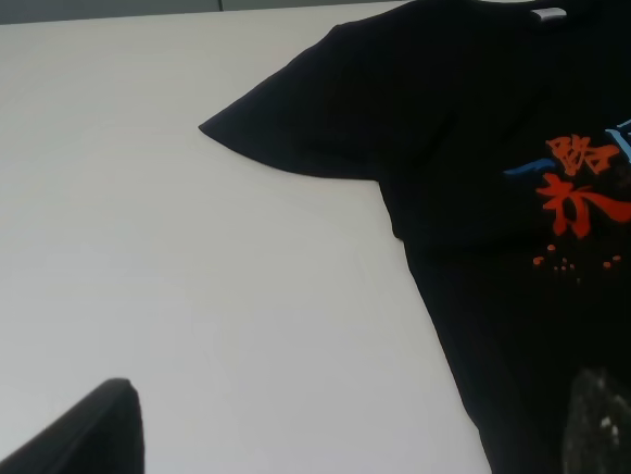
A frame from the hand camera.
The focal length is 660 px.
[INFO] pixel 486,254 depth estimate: 471 mm
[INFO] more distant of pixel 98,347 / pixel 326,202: pixel 326,202
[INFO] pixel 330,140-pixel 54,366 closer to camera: pixel 54,366
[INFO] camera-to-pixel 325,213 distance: 507 mm
